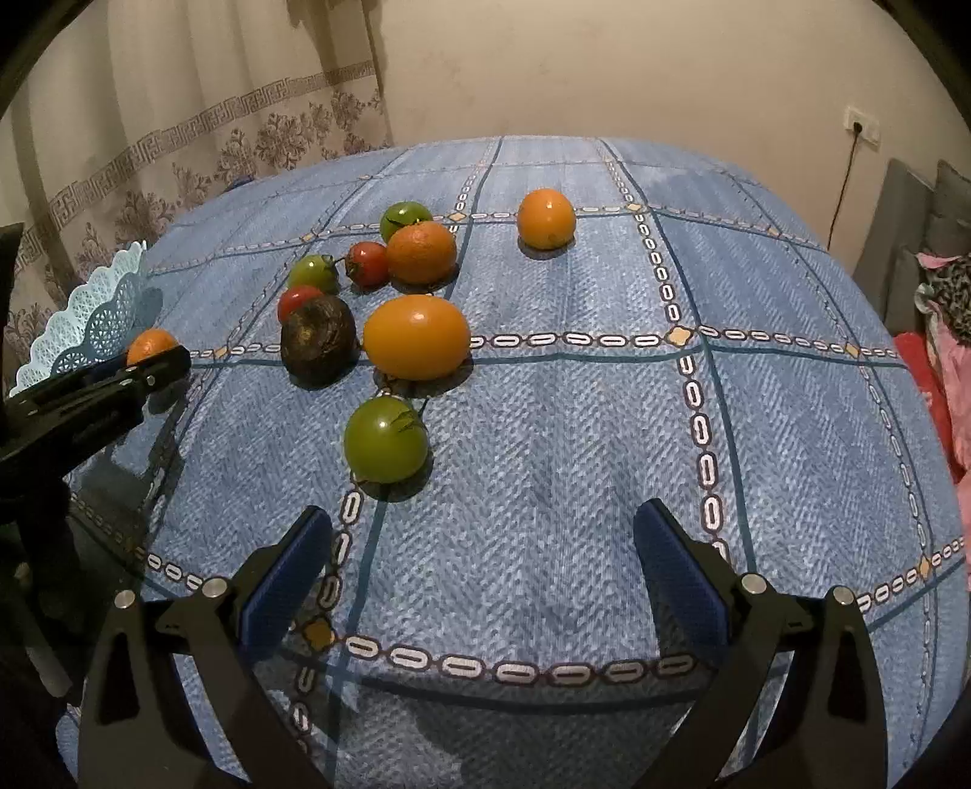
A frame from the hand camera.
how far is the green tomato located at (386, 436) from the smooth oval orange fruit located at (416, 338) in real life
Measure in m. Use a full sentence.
As the crow flies, the smooth oval orange fruit located at (416, 338) to the green tomato located at (386, 436) is 0.042 meters.
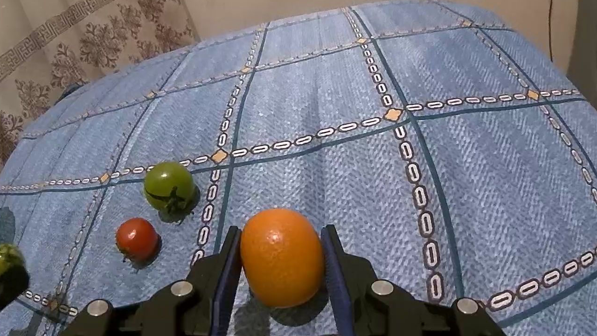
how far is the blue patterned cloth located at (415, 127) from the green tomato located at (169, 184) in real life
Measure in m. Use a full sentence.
As the crow flies, the green tomato located at (169, 184) to the blue patterned cloth located at (415, 127) is 0.157 meters.
